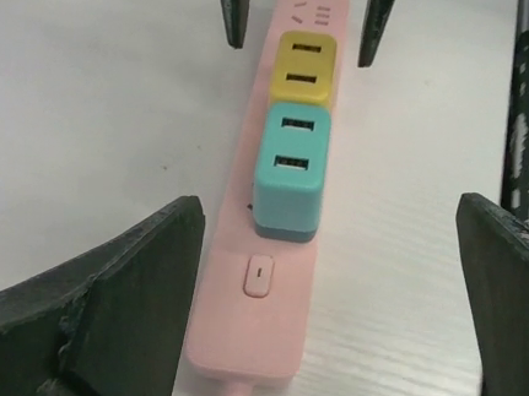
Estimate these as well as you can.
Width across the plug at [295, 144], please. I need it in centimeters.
2.5
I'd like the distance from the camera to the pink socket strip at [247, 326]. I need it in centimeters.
20.3
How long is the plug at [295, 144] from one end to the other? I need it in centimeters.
5.6
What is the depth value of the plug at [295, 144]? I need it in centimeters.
19.9
